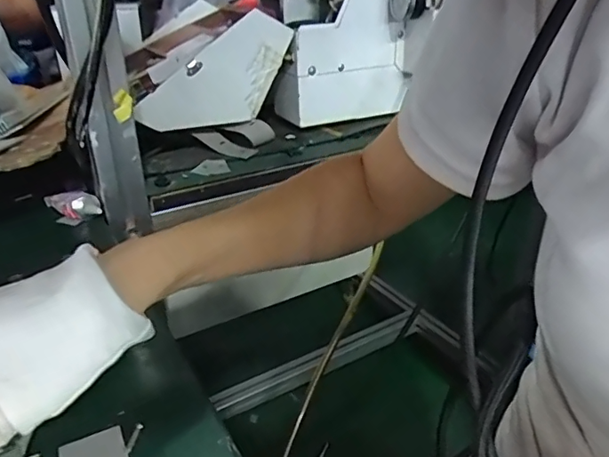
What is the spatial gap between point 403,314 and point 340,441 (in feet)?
1.07

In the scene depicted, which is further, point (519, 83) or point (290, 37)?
point (290, 37)

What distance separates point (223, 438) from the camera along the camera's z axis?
0.853ft

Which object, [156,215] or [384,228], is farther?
[156,215]

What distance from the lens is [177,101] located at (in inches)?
21.30

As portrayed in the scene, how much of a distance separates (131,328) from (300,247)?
0.12m

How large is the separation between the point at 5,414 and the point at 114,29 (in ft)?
0.97

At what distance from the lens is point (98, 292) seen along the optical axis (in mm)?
242

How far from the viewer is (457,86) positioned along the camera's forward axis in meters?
0.22

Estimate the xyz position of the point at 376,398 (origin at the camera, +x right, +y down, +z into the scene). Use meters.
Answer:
(0.172, 0.405, 1.246)

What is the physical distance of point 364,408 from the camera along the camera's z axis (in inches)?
48.72

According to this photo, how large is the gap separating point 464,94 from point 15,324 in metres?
0.22

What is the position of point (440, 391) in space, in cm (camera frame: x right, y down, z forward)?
(34.3, 41.2, 132.0)

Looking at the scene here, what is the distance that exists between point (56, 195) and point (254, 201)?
0.25m

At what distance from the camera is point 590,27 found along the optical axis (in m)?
0.17

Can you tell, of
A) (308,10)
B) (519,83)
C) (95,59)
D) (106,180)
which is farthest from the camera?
(308,10)

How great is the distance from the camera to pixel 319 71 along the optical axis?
609mm

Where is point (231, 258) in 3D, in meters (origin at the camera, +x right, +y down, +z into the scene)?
(-0.043, 0.017, 0.306)

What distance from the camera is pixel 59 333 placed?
0.23 metres

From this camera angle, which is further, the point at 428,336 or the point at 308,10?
the point at 428,336

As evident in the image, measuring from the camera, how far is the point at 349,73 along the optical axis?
0.62 metres

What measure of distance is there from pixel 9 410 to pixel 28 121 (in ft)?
1.17

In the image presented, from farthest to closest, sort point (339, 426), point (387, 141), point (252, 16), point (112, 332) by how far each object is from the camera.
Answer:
point (339, 426)
point (252, 16)
point (387, 141)
point (112, 332)
